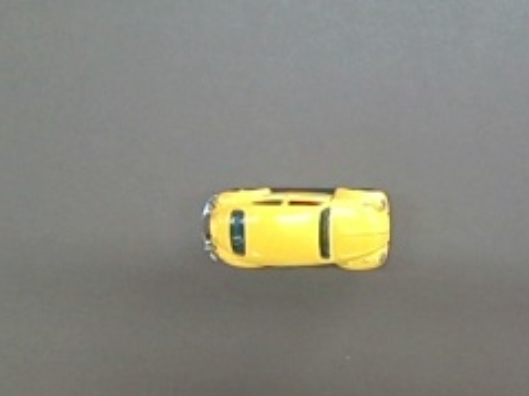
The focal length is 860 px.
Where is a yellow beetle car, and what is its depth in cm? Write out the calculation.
Location: (255, 226)
Edges: (204, 228), (388, 228)
Size in the image = 388 - 204 = 184 px
Physical size: about 10.7 cm
Distance from the camera = focal length * physical size / size in the image = 860 * 10.7 / 184 = 50.0 cm
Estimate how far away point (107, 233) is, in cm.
52.2
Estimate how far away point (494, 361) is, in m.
0.536
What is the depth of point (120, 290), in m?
0.530
